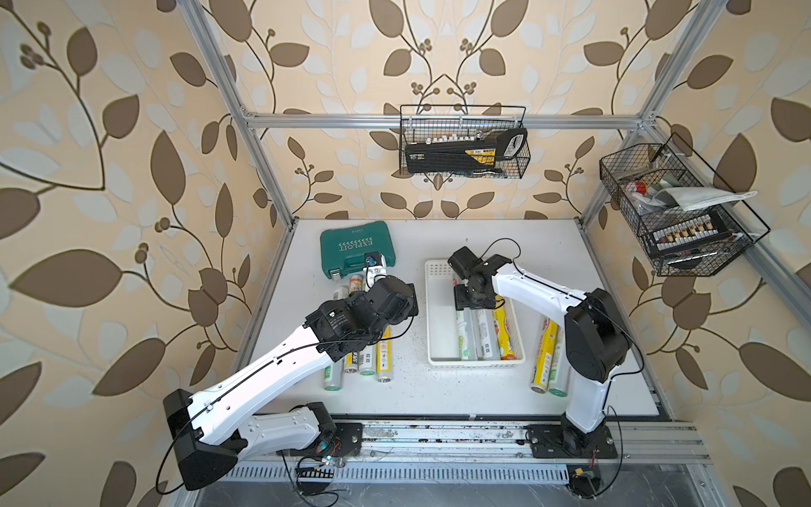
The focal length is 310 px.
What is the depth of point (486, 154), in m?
0.828
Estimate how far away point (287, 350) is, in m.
0.444
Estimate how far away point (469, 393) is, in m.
0.834
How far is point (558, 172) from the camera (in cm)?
110.0
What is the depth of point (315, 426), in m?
0.627
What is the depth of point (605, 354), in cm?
49.7
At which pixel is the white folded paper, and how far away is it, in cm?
(687, 198), 65.1 cm
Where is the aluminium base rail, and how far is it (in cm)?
(392, 451), 74.1 cm
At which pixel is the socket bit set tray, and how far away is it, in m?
(695, 230), 0.677 m
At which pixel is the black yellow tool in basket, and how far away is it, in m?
(483, 153), 0.829 m
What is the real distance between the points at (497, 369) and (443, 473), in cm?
28.3
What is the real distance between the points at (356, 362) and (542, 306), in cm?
52.7
